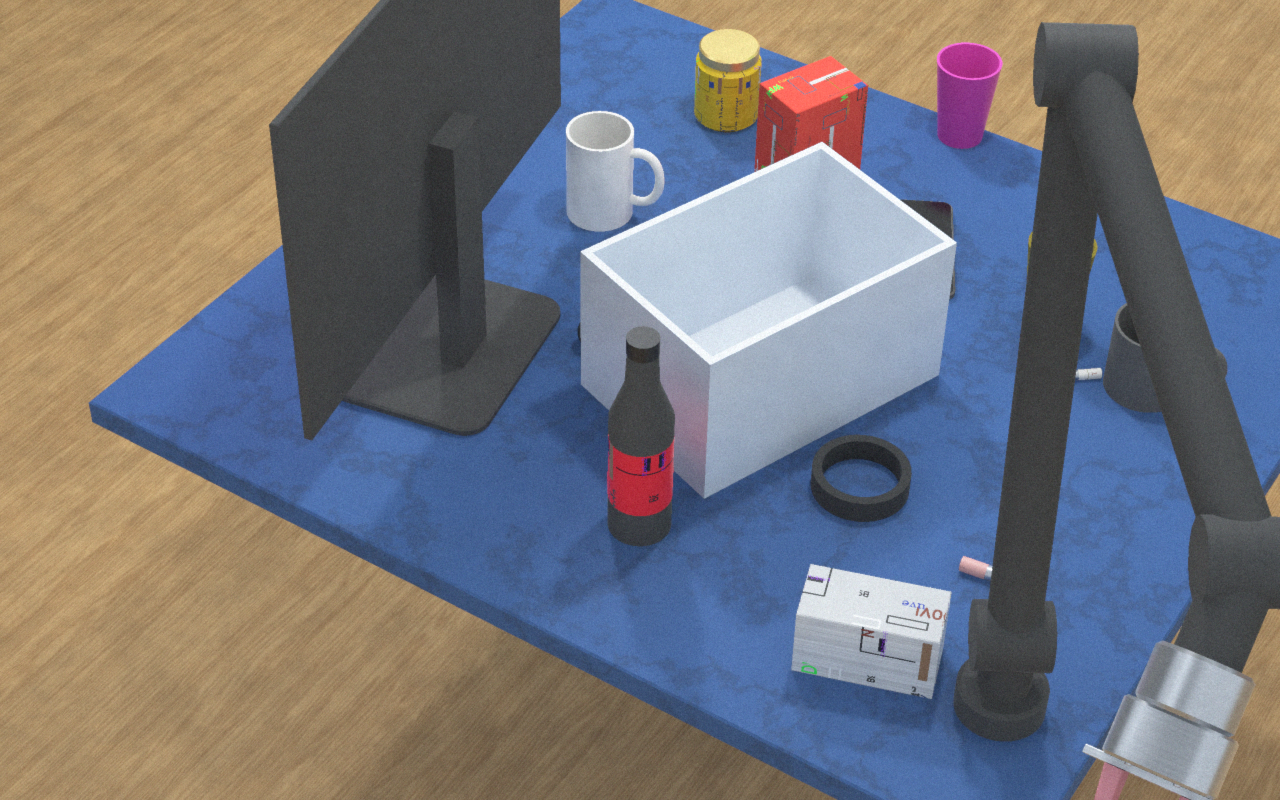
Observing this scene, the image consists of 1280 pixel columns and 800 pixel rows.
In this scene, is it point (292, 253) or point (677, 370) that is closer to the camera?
point (292, 253)

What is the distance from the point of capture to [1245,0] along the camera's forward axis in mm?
4021

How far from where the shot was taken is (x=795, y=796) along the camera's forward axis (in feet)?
9.028

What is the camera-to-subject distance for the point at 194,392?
2335 mm

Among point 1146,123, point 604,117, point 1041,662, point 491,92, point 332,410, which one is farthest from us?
point 1146,123

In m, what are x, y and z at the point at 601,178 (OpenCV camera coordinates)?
(-0.041, -0.234, 2.485)

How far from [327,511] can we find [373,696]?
2.259 ft

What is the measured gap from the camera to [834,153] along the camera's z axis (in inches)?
92.84

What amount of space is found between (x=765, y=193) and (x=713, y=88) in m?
0.315

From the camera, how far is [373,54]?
2012 mm

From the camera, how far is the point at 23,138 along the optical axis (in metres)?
3.679

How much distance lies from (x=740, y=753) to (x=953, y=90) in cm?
81.9

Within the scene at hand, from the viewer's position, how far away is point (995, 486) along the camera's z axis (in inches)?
88.70

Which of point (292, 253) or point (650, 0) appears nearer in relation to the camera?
point (292, 253)

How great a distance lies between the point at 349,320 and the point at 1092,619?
0.723 meters

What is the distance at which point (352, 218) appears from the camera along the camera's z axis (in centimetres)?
206.3

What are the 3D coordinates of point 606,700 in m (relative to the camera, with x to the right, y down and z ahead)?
(-0.041, 0.364, 2.855)
